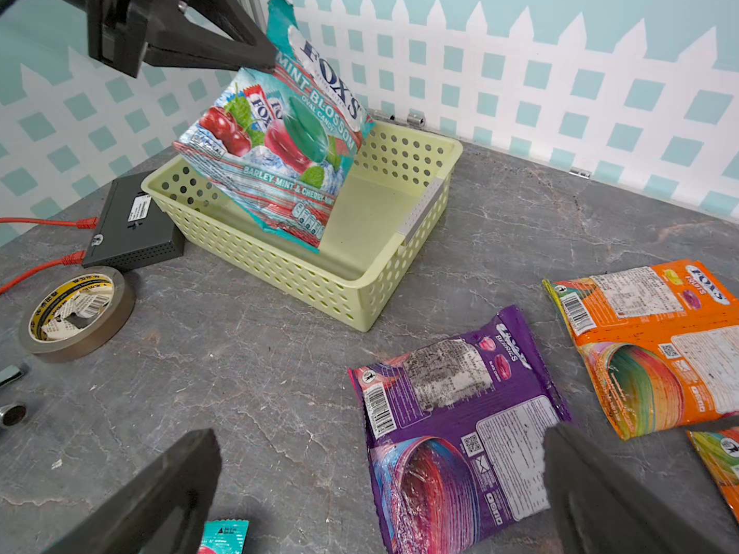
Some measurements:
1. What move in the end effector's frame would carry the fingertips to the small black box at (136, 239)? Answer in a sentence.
In the gripper's own frame, the offset from the fingertips to the small black box at (136, 239) is 11.5 in left, 3.1 in down and 12.3 in forward.
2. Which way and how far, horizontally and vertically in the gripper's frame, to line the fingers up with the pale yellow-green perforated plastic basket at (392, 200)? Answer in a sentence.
In the gripper's frame, pointing the fingers straight at the pale yellow-green perforated plastic basket at (392, 200) calls for a shift of 0.5 in right and 2.1 in down.
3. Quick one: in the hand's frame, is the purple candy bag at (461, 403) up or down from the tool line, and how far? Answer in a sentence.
The gripper's vertical error to the purple candy bag at (461, 403), expressed in its own frame, is 4.8 in down.
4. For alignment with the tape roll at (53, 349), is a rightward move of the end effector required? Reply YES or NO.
NO.
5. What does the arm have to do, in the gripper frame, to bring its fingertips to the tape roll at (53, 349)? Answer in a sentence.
Measured from the fingertips in the gripper's frame, the tape roll at (53, 349) lies 12.3 in left, 5.3 in down and 7.6 in forward.
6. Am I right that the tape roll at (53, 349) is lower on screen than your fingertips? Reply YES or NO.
NO.
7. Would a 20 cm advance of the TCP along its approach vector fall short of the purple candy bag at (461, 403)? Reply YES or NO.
NO.
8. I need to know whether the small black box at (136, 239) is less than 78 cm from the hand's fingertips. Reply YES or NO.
YES.
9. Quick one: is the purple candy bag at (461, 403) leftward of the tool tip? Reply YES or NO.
NO.
